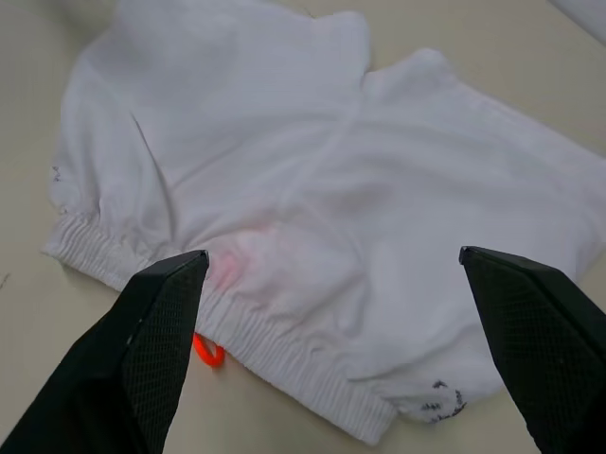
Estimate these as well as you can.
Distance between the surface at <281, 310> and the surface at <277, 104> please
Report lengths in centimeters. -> 16.6 centimeters
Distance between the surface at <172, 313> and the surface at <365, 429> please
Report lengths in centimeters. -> 16.7 centimeters
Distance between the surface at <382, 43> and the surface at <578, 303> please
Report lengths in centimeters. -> 37.5 centimeters
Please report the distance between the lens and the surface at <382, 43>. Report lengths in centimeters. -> 38.0 centimeters
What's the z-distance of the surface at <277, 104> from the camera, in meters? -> 0.297 meters
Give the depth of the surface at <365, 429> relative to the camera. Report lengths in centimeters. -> 20.1 centimeters
